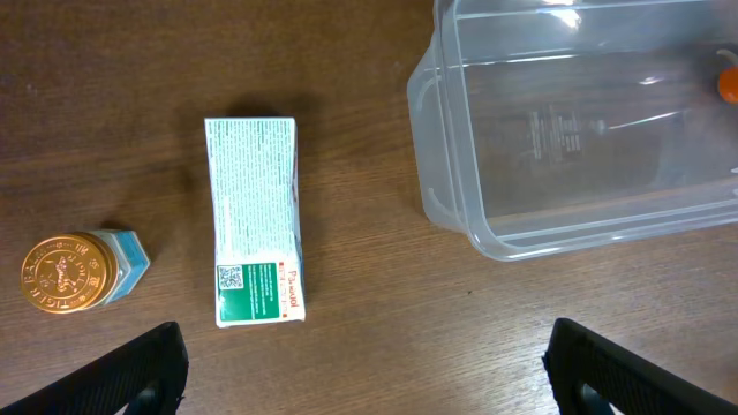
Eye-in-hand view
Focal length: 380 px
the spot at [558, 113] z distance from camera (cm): 28.1
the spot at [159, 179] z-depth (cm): 23.4
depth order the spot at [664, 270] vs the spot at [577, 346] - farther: spot at [664, 270]
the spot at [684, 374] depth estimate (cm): 29.8
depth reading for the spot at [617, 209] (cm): 28.9
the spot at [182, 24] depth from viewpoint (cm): 23.9
